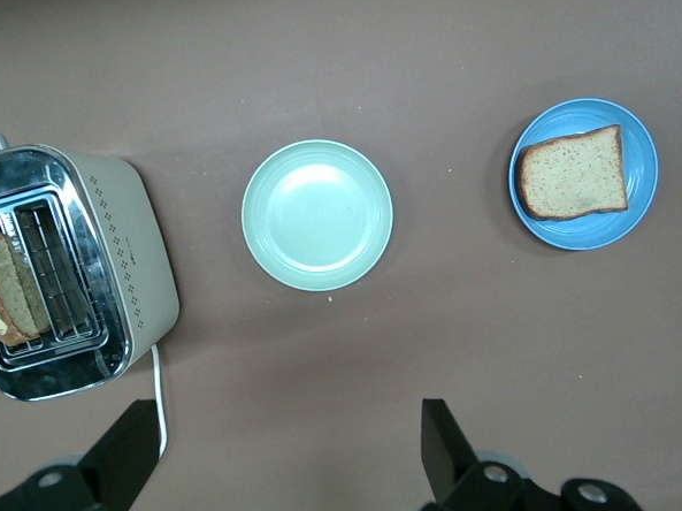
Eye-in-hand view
wrist cam up-down from the tool axis to the toaster at (132, 257) (cm):
up 1.4
three-part end effector move to the pale green plate at (316, 214) (cm):
right 0.5; up 5.7; forward 44.2
the toaster at (132, 257) offset from the fingertips along pointing direction (cm):
32.9
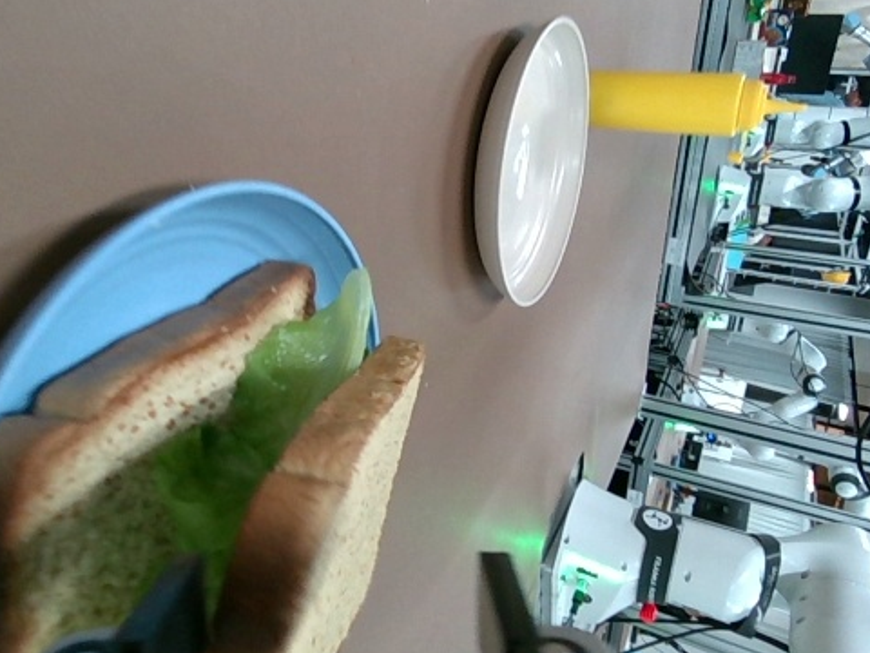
wrist cam up-down from the tool axis to the top slice at (318, 548) (cm):
up 1.8
three-part end effector move to the bottom slice at (89, 481) (cm):
left 6.8; up 1.8; forward 2.1
